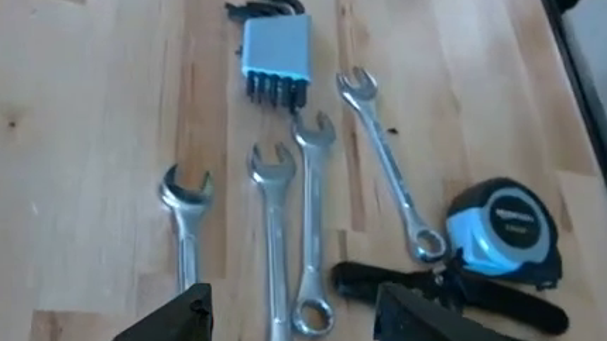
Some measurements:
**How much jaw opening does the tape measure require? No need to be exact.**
Around 67 mm

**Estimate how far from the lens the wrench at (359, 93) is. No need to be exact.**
Around 309 mm

